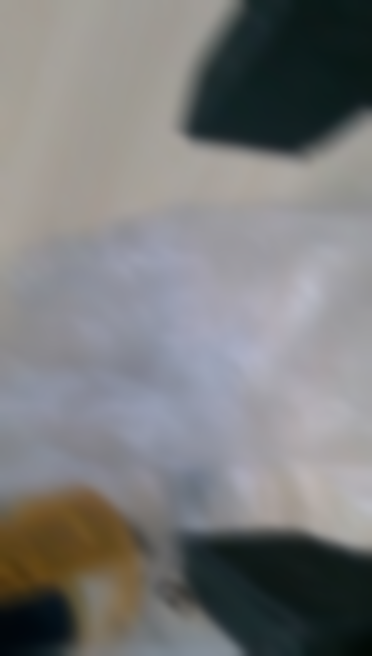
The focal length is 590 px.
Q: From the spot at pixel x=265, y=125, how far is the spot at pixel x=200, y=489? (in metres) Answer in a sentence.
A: The segment joining the spot at pixel x=265, y=125 and the spot at pixel x=200, y=489 has a length of 0.167 metres.
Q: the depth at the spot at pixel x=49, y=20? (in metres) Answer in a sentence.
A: From where the picture was taken, the spot at pixel x=49, y=20 is about 0.314 metres away.
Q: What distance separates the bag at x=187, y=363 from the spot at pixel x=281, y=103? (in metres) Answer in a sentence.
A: The segment joining the bag at x=187, y=363 and the spot at pixel x=281, y=103 has a length of 0.151 metres.
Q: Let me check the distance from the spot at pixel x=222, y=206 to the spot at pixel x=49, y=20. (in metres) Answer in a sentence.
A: The distance from the spot at pixel x=222, y=206 to the spot at pixel x=49, y=20 is 0.160 metres.
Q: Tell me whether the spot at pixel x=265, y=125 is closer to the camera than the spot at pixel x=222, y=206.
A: yes
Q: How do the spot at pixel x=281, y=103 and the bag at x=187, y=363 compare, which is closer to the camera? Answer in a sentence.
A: In the comparison between the spot at pixel x=281, y=103 and the bag at x=187, y=363, the closer to the camera is the spot at pixel x=281, y=103.
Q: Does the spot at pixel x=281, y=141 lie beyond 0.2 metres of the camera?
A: no
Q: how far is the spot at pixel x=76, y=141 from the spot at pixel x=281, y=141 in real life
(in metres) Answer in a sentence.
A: Taking depth into account, the spot at pixel x=281, y=141 and the spot at pixel x=76, y=141 are 0.216 metres apart.
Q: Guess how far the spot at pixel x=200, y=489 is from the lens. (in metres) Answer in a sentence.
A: From the look of it, the spot at pixel x=200, y=489 is 0.234 metres from the camera.
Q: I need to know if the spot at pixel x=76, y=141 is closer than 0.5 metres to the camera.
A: yes
